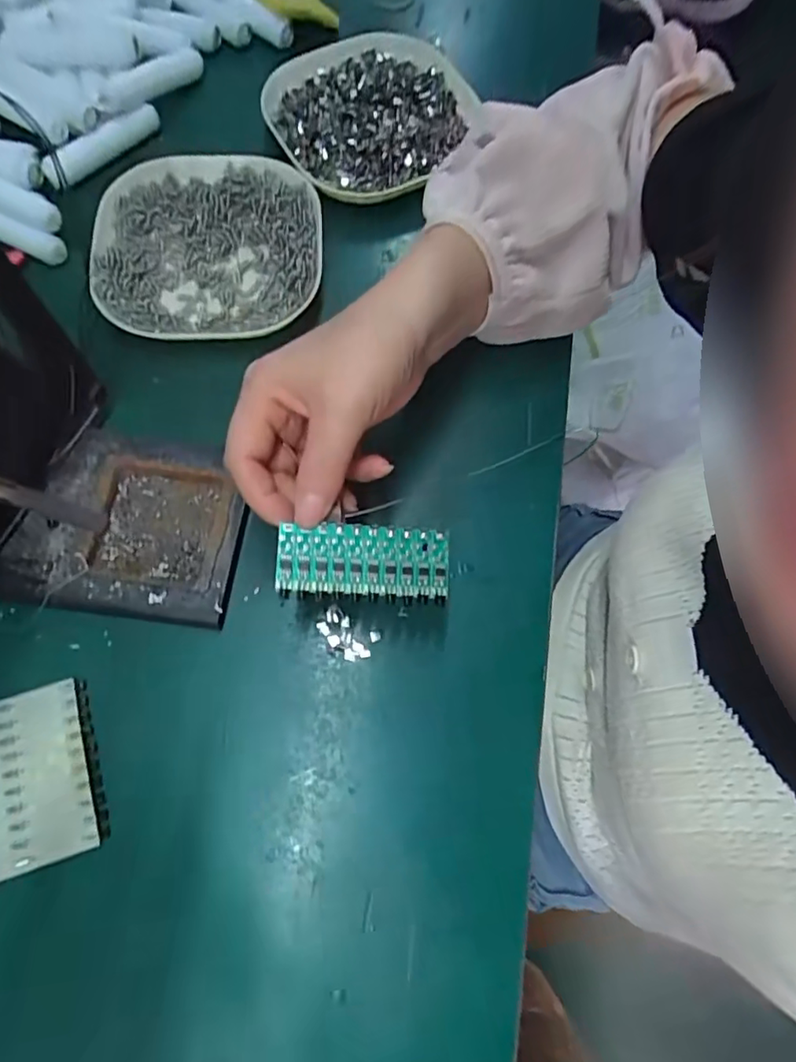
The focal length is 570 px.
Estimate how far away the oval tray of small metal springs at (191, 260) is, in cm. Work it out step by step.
Opposite edges: (90, 248), (322, 248)
Real size: about 15.1 cm
Size in the image = 322 - 90 = 232 px
Distance = focal length * real size / size in the image = 570 * 15.1 / 232 = 37.1 cm
